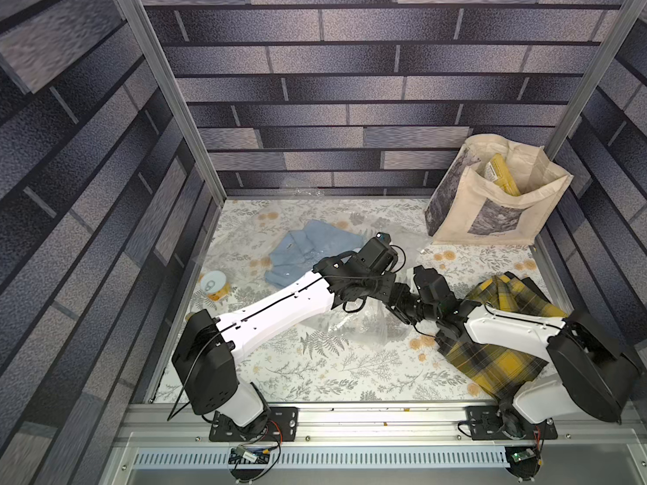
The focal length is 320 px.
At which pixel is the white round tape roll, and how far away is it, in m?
(212, 282), 0.934 m
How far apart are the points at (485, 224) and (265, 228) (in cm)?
74.6
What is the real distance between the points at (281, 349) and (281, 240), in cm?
37.1
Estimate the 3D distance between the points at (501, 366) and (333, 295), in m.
0.538
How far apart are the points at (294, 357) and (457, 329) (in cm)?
45.2
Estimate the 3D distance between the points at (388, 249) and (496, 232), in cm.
57.3
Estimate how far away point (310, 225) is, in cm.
114.2
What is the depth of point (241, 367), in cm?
84.3
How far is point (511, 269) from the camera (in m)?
1.037
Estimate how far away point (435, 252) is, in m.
1.081
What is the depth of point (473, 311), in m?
0.642
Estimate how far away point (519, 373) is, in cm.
78.0
